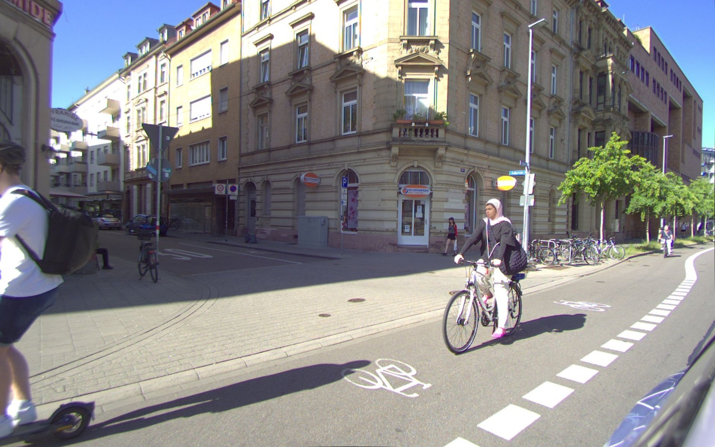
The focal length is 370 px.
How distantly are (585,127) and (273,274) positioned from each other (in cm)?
2588

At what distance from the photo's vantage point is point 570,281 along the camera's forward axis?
1017 centimetres

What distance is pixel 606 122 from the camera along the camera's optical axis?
1058 inches

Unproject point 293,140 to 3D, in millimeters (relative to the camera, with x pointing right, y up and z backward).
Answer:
(-3273, 4186, -20467)

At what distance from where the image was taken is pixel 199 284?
8615 mm

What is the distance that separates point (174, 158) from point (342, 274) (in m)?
25.5

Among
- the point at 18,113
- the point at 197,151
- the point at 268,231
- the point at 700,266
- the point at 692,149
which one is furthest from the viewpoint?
the point at 692,149

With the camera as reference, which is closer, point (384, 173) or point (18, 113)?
point (18, 113)

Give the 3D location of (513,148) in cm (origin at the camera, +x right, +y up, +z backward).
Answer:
(861, 366, -1982)

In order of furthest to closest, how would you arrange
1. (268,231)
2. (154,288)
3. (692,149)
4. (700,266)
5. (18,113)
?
(692,149), (268,231), (700,266), (18,113), (154,288)

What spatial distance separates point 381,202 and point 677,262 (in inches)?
507

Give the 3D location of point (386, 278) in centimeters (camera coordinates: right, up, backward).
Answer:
(87, -146, -941)

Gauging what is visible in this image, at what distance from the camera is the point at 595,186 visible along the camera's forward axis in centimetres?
1989

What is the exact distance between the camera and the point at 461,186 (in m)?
16.8

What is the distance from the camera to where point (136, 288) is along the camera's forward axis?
25.2 feet

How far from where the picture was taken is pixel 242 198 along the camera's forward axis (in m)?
23.7

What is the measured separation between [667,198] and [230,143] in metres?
29.8

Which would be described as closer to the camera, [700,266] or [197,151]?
[700,266]

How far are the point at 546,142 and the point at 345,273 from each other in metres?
18.0

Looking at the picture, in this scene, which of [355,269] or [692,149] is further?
[692,149]

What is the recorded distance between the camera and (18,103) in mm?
8463

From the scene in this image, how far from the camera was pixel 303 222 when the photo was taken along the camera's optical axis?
18812 millimetres

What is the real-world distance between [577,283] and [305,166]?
45.2 ft
